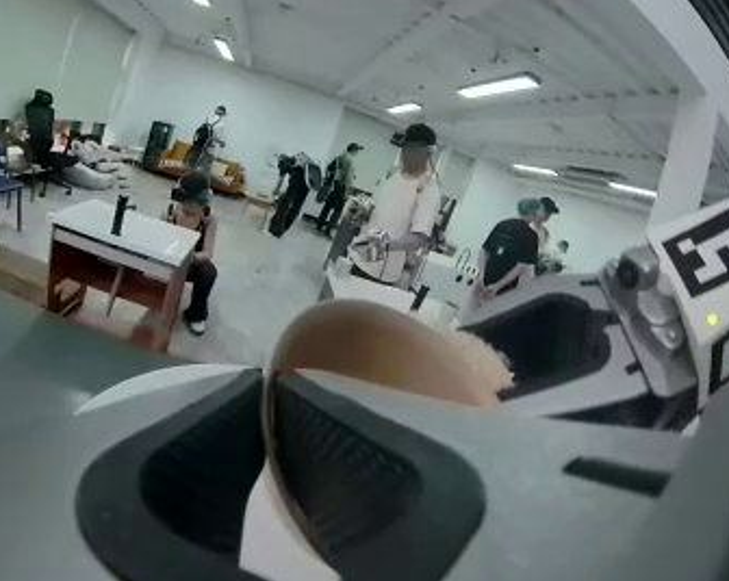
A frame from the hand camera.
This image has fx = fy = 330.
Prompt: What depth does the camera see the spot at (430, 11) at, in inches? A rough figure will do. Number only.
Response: 90

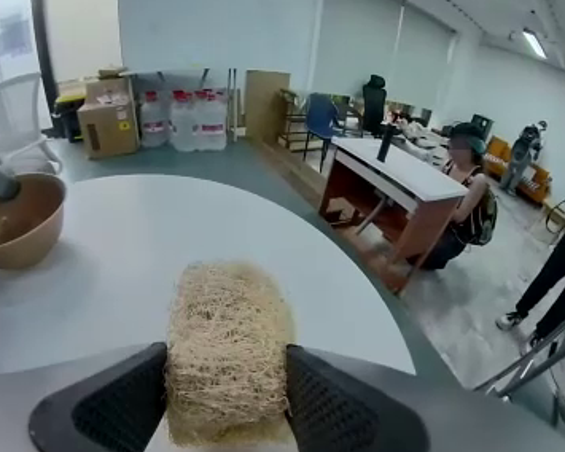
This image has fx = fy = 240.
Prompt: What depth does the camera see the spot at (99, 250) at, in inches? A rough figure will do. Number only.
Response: 7

